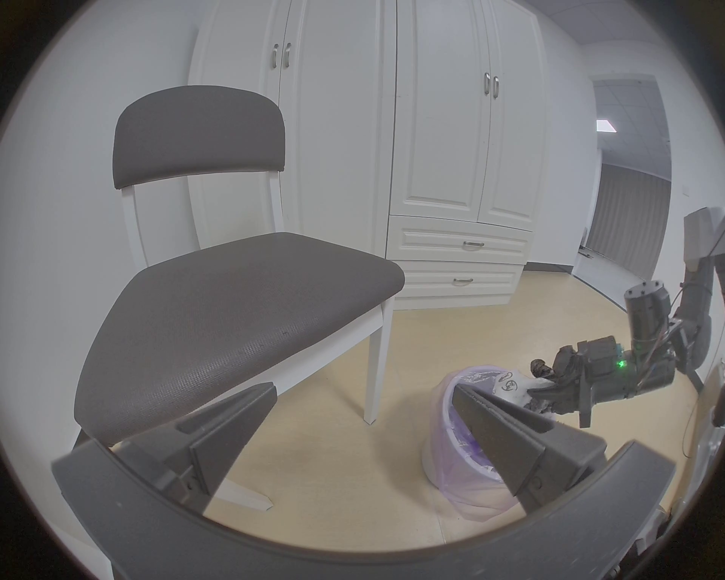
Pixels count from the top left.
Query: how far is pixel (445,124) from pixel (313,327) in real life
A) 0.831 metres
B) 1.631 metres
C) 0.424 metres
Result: A
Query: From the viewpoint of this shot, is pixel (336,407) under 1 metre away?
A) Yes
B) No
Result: A
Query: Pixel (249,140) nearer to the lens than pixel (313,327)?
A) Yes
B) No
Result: B
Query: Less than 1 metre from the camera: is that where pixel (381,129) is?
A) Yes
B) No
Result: A
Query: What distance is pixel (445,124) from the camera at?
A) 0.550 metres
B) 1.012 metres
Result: A
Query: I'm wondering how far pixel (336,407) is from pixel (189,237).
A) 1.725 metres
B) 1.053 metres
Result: B
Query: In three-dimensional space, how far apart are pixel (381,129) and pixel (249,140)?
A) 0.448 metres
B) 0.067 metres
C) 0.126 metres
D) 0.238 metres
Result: A
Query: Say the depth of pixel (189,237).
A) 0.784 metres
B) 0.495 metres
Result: A
